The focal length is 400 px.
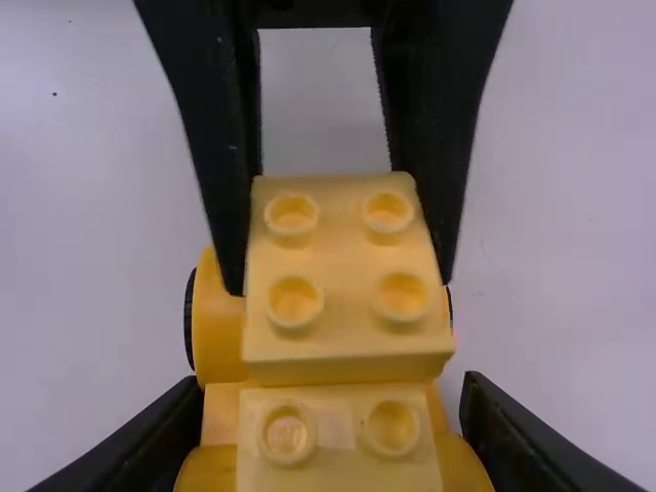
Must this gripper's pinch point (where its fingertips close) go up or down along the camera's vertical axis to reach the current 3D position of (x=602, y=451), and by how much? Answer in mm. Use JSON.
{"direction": "down", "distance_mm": 17}

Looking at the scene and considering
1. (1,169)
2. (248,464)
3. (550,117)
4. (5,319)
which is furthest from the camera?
(550,117)

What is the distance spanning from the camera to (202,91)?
6.1cm

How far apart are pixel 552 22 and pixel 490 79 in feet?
0.249

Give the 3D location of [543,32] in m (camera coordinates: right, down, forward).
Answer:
(0.117, -0.119, 0.217)

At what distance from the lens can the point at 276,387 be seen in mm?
65

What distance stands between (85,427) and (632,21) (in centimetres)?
32.1

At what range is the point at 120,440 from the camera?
6.3cm

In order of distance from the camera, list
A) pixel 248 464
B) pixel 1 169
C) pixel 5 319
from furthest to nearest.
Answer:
pixel 1 169
pixel 5 319
pixel 248 464

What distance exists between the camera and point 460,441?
7.7cm

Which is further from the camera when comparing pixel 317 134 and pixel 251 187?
pixel 317 134

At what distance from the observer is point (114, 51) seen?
181mm

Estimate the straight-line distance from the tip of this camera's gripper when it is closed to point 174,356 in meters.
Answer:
0.045

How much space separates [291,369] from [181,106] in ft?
0.144

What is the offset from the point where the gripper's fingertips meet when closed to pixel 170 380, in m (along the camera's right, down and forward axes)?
(-0.043, -0.001, 0.011)

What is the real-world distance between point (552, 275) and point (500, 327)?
29mm

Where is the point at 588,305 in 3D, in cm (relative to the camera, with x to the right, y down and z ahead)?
(8.2, 1.8, 12.7)

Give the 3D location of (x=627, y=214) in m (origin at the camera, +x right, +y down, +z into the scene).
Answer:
(0.111, -0.013, 0.148)

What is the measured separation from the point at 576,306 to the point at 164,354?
4.91 inches

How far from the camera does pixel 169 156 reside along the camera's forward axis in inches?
5.84

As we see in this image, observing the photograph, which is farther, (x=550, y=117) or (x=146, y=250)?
(x=550, y=117)

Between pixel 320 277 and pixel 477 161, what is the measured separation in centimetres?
11.7

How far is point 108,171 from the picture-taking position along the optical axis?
0.143 meters

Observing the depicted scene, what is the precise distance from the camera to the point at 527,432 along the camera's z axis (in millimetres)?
65

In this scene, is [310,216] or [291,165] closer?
[310,216]

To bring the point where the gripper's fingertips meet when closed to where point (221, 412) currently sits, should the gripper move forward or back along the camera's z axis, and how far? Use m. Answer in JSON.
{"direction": "back", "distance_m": 0.018}

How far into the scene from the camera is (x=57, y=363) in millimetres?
106
